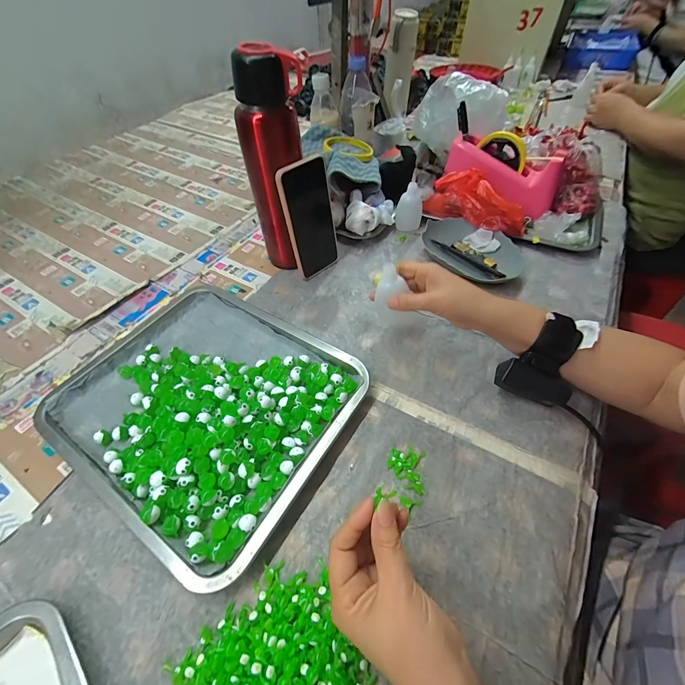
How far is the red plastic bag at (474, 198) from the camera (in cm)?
53.7
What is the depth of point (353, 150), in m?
0.597
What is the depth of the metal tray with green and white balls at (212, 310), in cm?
37.2
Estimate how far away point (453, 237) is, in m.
0.507
